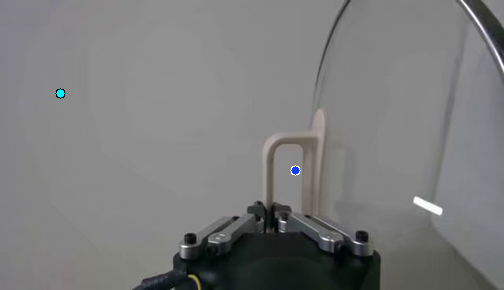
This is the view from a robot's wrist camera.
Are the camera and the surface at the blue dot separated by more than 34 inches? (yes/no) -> No.
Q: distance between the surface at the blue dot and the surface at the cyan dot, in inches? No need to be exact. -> Approx. 23 inches.
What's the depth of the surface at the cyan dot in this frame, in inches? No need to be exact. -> Approx. 24 inches.
